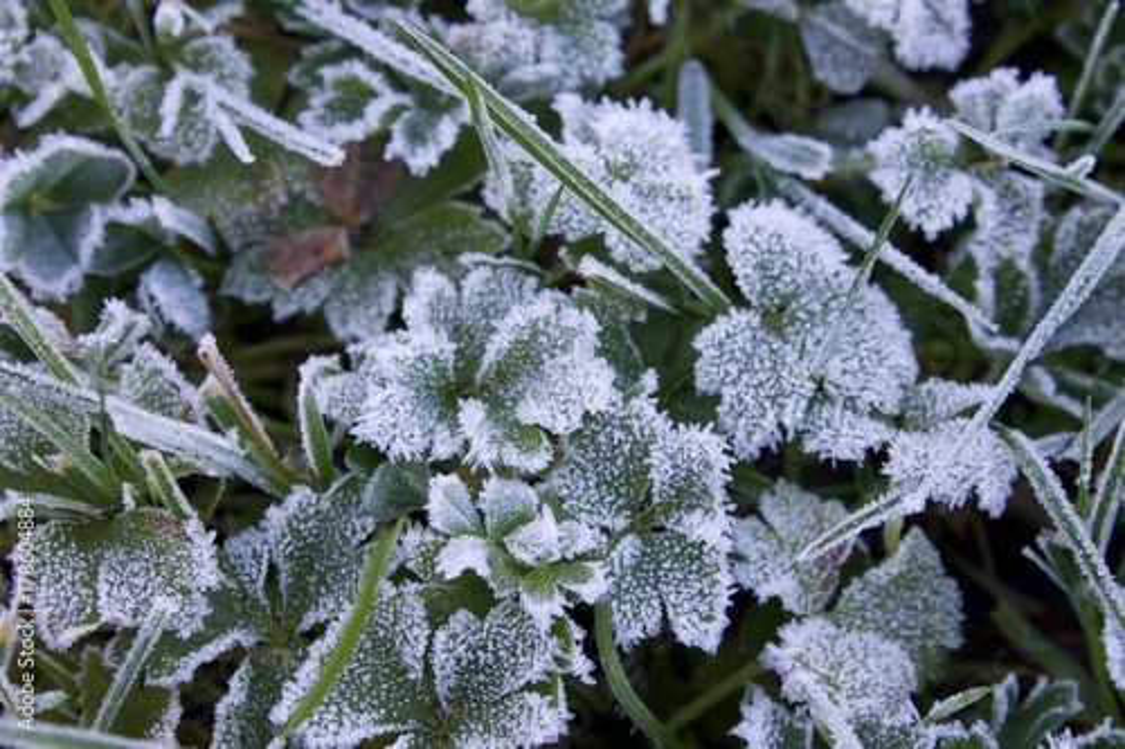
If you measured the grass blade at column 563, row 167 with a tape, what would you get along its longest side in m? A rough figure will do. around 0.06 m
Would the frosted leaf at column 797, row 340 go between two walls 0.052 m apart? Yes
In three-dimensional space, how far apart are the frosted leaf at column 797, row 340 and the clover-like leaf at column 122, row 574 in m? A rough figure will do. ~0.10 m
